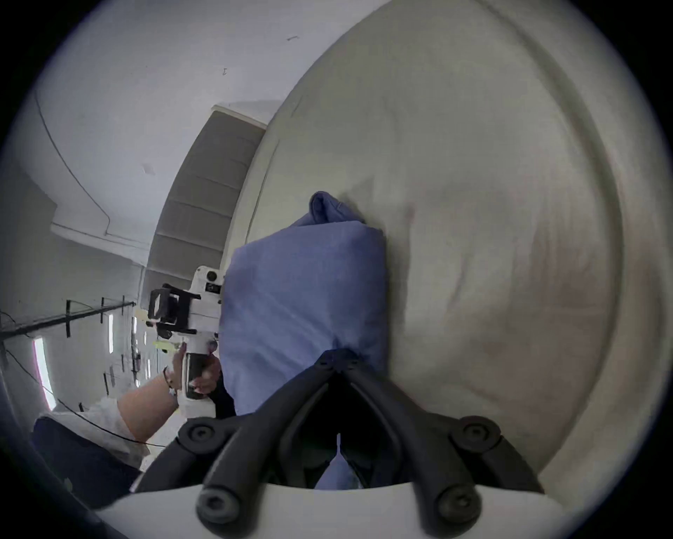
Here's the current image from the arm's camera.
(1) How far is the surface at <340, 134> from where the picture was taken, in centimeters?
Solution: The range from the camera to the surface at <340, 134> is 17.7 cm.
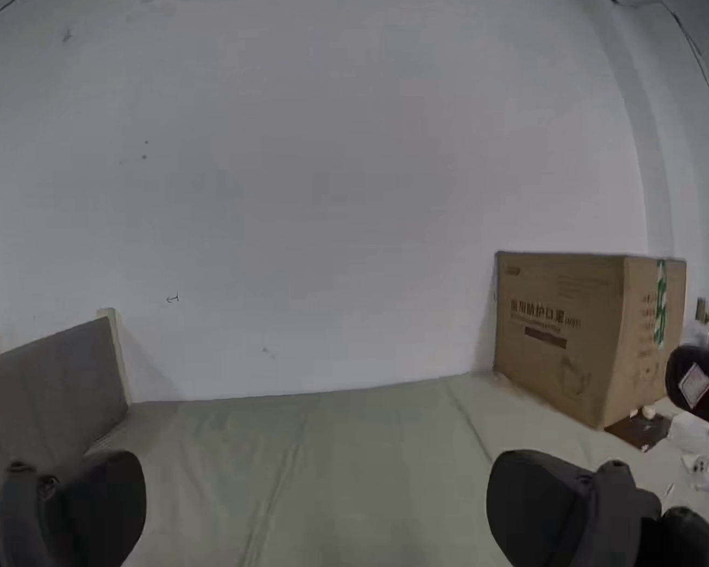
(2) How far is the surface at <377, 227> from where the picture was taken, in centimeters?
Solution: The range from the camera to the surface at <377, 227> is 108.6 cm.
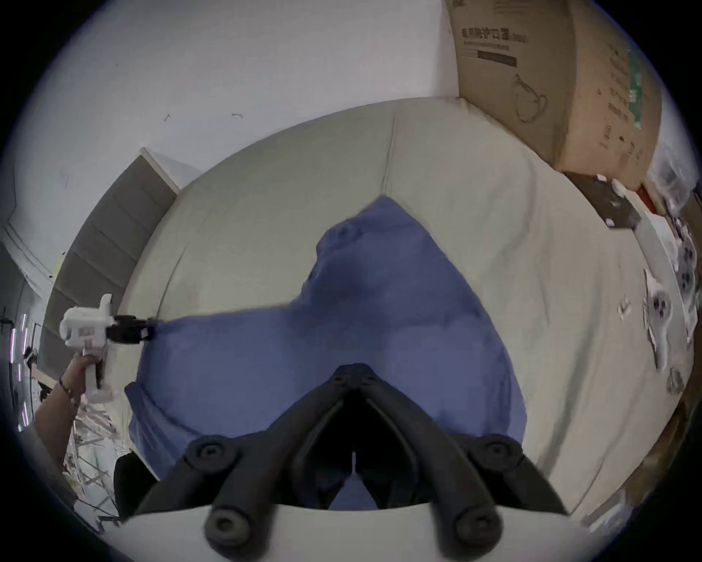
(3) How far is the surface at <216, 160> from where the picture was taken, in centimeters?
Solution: The range from the camera to the surface at <216, 160> is 78.7 cm.
